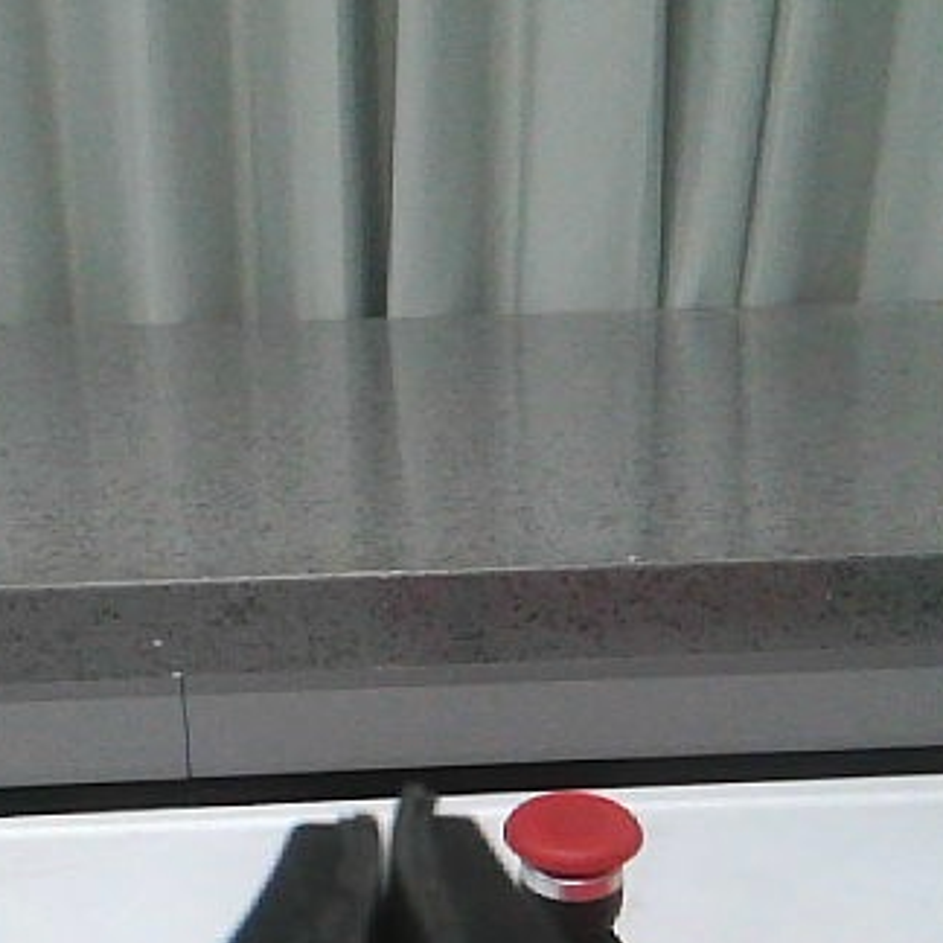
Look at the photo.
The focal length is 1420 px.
Query: the red button broader than 2 cm
Yes or no?
Result: yes
Query: Along the viewing direction, how far away is the red button, in cm? Digits only.
Result: 39.9
